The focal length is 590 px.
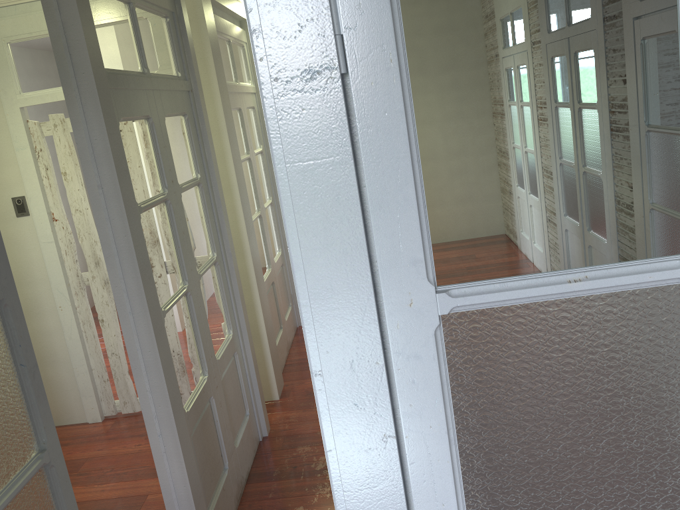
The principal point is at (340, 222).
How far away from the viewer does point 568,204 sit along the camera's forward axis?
83cm

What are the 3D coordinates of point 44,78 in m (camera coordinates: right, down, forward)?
(-3.35, -1.63, 6.67)

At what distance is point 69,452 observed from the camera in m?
3.76

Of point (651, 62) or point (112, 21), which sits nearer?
point (651, 62)

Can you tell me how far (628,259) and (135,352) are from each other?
6.06 feet

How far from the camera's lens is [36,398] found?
1448 mm

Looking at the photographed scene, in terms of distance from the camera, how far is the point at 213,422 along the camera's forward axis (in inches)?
111

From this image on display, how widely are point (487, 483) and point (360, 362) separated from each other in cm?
29

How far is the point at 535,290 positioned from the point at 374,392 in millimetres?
279

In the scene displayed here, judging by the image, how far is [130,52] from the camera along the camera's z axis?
212 inches

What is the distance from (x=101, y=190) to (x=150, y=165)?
68.5 inches

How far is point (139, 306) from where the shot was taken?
2160 mm

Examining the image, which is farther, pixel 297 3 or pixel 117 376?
pixel 117 376

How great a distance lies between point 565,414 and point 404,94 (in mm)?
539

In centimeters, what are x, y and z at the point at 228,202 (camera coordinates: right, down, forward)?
(-71, -12, 374)

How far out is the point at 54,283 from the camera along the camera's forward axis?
3.91 m

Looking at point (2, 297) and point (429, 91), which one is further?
point (2, 297)

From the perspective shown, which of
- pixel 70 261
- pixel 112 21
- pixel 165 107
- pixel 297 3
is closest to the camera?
pixel 297 3

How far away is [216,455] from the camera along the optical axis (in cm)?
280

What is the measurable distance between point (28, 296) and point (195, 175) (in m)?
1.74

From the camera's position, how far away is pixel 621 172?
0.81 meters

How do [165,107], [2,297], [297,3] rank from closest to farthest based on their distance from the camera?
1. [297,3]
2. [2,297]
3. [165,107]

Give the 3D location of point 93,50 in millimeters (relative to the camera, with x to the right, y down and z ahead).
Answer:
(-846, -590, 2017)
